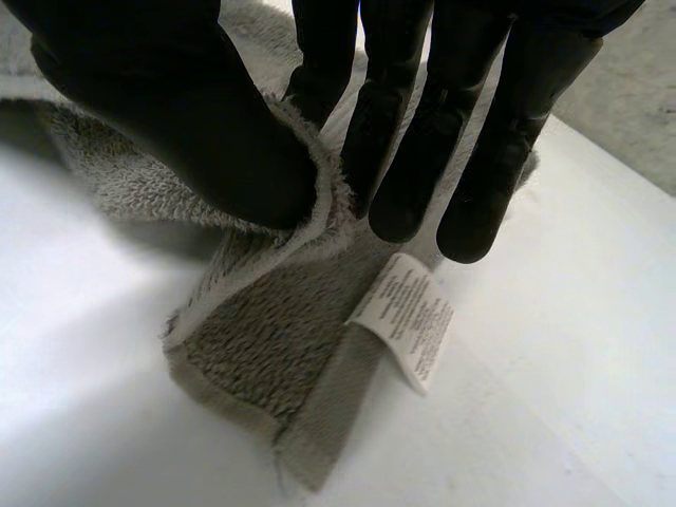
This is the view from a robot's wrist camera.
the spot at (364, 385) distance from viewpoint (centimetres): 14.7
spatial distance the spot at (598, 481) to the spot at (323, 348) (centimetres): 12.0
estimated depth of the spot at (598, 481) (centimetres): 16.0
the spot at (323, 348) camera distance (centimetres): 15.0
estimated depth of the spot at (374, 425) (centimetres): 13.9
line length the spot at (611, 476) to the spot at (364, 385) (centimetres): 10.9
